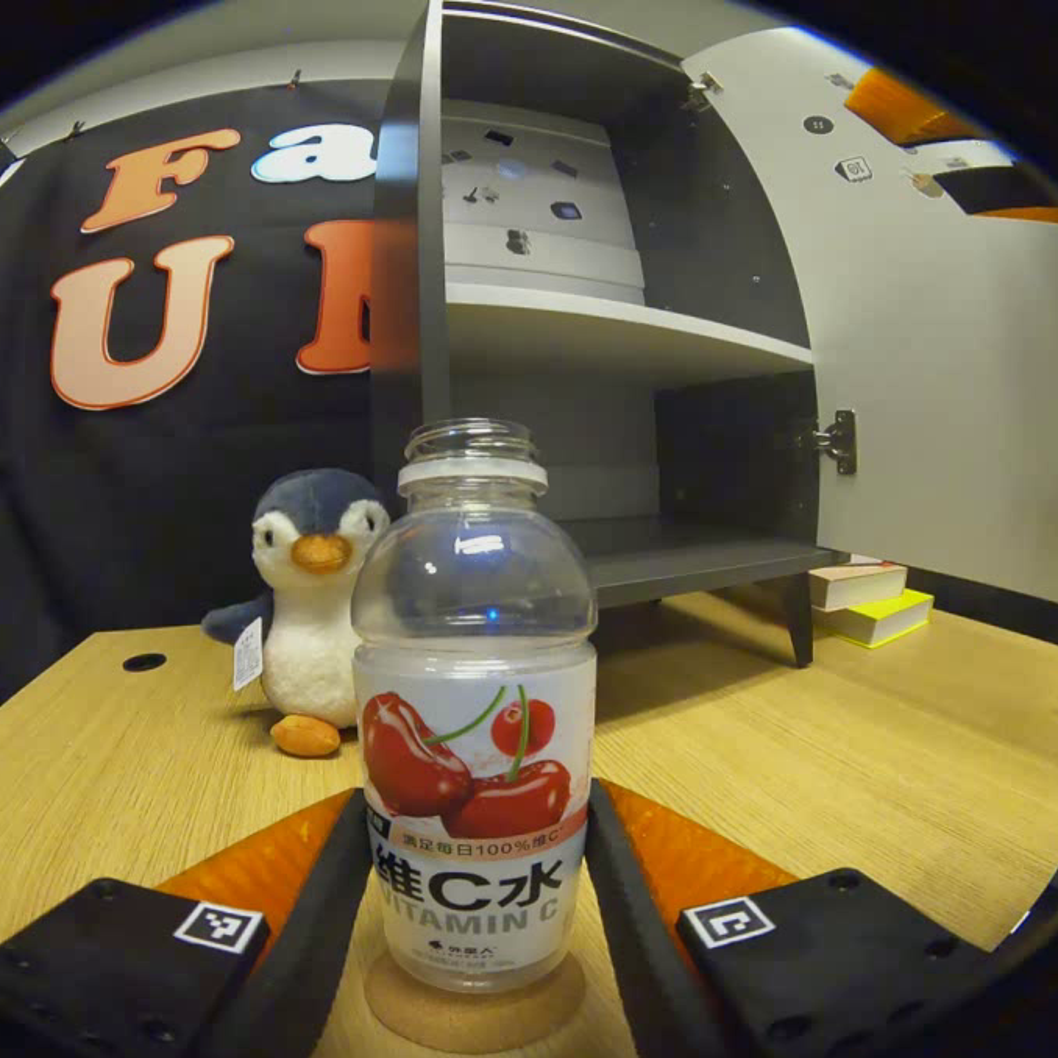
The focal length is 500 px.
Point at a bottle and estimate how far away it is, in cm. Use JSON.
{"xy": [475, 734], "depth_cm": 10.3}
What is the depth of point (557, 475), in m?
0.554
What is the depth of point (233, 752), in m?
0.335
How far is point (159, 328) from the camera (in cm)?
52.6
